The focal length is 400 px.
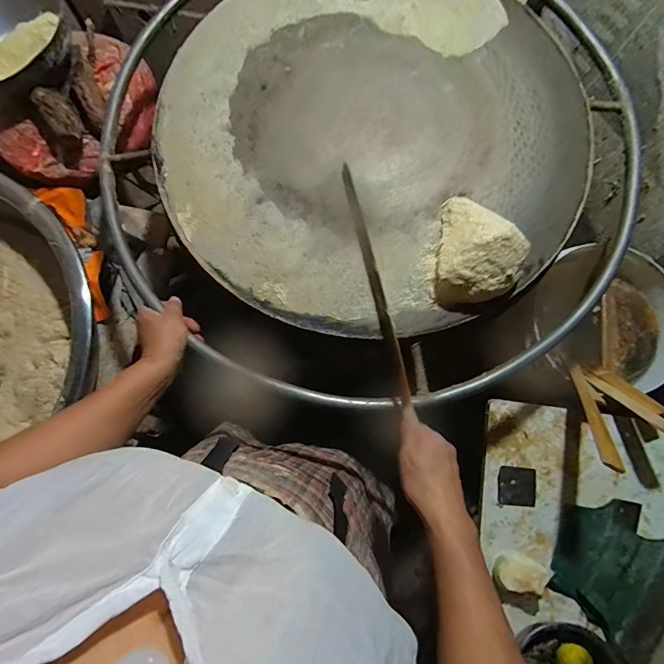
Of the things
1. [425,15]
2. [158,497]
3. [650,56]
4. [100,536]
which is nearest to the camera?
[100,536]

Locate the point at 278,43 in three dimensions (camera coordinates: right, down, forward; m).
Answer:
(-0.083, -0.450, 0.615)

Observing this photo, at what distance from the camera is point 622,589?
60.9 centimetres

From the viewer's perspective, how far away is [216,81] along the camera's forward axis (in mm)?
604

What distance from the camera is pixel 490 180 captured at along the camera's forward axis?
1.857ft

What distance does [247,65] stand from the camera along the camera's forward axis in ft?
2.00

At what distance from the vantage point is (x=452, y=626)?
341 mm

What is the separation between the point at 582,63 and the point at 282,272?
79.3 cm

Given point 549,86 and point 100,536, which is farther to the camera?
point 549,86

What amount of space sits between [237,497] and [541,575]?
56.4cm

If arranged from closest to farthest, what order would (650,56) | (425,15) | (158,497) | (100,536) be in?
(100,536)
(158,497)
(425,15)
(650,56)

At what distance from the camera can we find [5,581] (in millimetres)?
173

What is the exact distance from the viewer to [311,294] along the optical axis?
1.768 ft

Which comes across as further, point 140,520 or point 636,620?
point 636,620

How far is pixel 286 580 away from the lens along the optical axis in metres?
0.21

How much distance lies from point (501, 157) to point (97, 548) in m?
0.63

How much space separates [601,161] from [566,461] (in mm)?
646

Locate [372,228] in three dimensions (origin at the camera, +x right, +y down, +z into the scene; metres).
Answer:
(0.056, -0.144, 0.549)

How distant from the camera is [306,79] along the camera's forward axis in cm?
59.9

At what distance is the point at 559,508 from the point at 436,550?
0.39 m

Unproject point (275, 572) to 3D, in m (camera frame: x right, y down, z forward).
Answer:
(-0.031, 0.133, 0.218)

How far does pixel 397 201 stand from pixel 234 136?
26.1 centimetres
